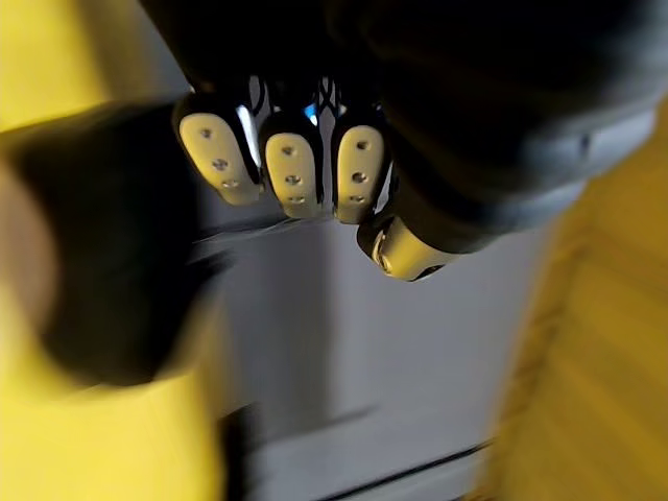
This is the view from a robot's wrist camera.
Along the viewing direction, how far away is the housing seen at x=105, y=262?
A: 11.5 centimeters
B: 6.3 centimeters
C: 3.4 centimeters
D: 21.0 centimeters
A
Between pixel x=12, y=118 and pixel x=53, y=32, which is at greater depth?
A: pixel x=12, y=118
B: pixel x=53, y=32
B
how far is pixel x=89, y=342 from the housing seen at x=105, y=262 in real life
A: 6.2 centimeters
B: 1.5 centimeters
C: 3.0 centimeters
C
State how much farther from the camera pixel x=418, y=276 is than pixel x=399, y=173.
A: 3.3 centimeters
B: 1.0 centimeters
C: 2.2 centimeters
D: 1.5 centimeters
A
